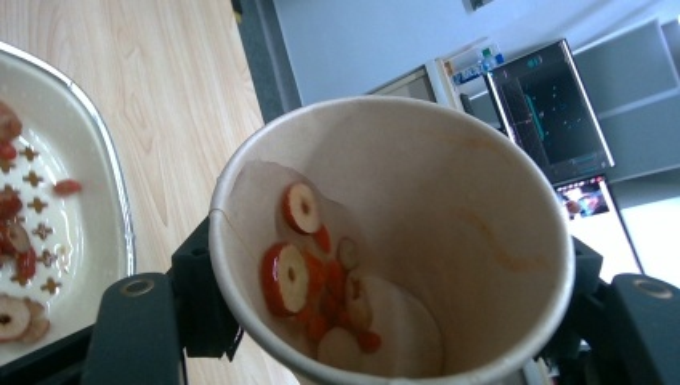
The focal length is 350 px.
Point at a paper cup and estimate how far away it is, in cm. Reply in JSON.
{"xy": [435, 194], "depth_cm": 11.2}
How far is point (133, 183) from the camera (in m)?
0.309
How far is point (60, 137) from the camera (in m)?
0.167
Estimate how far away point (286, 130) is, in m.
0.091
